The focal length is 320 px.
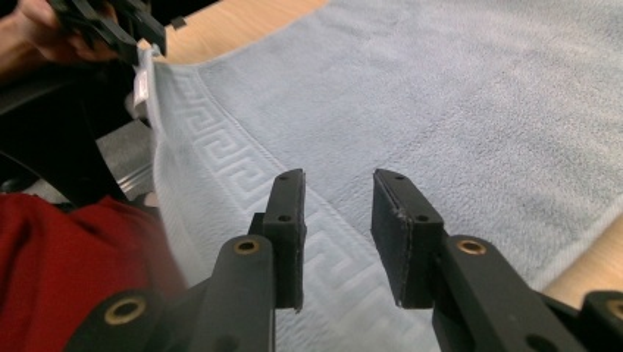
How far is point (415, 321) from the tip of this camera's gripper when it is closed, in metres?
0.083

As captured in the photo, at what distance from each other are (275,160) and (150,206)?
17.2 centimetres

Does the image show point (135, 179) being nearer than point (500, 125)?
No

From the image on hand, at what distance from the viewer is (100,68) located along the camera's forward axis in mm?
392

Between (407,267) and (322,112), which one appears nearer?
(407,267)

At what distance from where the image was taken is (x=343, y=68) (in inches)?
12.41

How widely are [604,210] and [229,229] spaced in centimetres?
20.6

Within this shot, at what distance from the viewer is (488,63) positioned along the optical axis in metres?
0.259

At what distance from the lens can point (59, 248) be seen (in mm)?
250

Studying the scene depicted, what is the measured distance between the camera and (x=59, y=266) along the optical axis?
23.7cm

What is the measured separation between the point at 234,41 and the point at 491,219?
37.5 centimetres

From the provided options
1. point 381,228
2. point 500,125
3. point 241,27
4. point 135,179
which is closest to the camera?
point 381,228

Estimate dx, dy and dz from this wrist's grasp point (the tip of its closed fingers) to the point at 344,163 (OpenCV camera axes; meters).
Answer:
(0.016, -0.015, 0.121)

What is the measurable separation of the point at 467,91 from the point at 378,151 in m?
0.086

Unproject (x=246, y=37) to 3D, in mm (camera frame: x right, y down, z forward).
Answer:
(-86, -183, 422)

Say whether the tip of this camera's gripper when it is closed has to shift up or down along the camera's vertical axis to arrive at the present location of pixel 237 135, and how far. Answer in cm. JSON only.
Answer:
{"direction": "up", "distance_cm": 4.1}

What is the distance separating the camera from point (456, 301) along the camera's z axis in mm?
60

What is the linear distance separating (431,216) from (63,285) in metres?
0.261

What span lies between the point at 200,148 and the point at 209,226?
9.0 centimetres

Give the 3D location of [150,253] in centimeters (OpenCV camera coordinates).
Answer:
(-13.4, 6.5, 26.5)

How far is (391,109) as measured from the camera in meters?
0.256

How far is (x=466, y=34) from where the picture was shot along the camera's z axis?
11.69 inches

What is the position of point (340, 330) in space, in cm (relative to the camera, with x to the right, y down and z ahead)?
(1.5, 7.8, 15.9)

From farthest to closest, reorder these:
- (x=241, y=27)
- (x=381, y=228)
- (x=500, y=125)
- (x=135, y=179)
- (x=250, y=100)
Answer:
1. (x=135, y=179)
2. (x=241, y=27)
3. (x=250, y=100)
4. (x=500, y=125)
5. (x=381, y=228)

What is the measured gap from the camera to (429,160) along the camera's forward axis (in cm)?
21.3

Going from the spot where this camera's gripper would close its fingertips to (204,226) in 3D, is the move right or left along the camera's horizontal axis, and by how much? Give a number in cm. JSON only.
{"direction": "left", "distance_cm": 7.6}

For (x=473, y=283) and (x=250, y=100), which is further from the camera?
(x=250, y=100)
